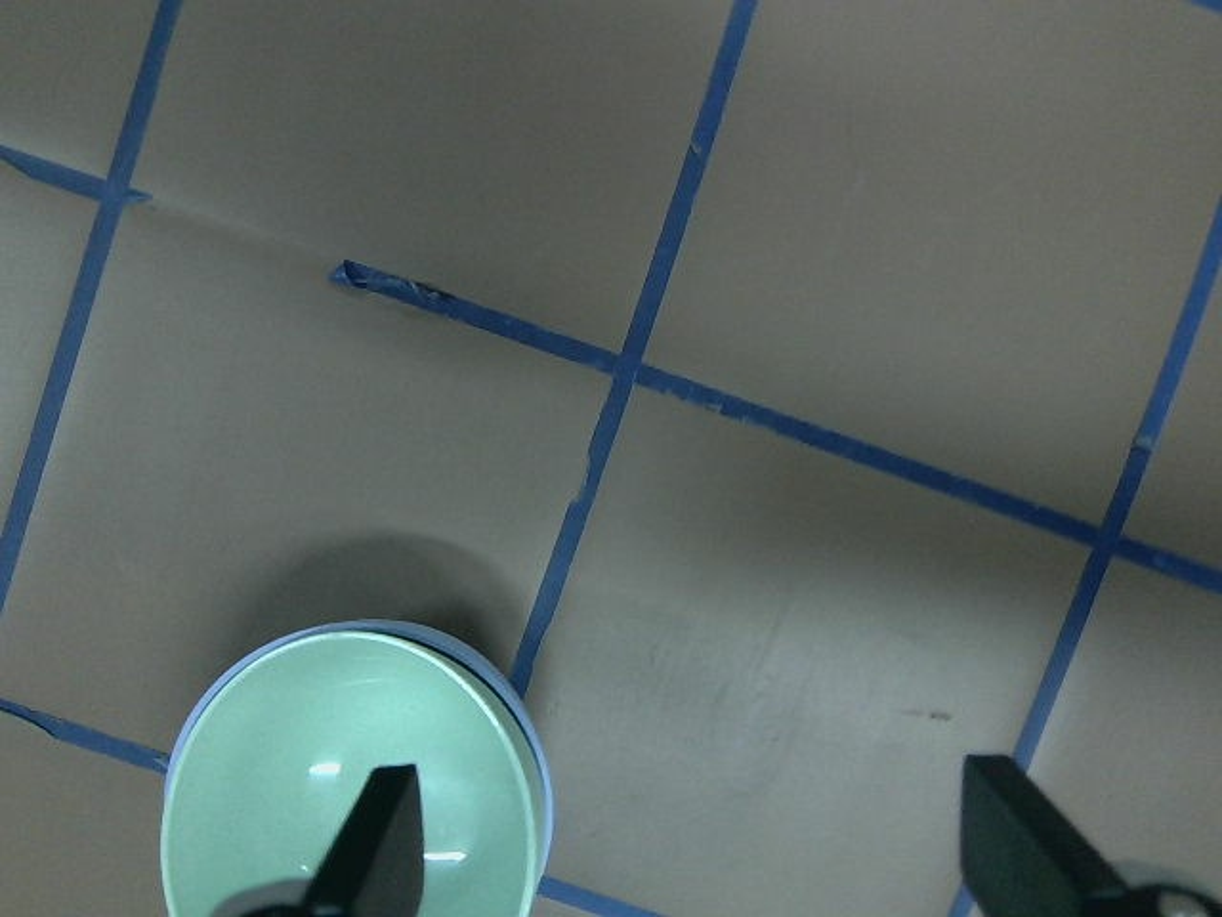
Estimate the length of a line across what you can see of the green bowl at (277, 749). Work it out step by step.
Physical size: about 14.2 cm
Opposite edges: (168, 772), (545, 772)
Size in pixels = 545 - 168 = 377 px
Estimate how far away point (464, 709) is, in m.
0.399
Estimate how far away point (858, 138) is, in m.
0.398
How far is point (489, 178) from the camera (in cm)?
39.5
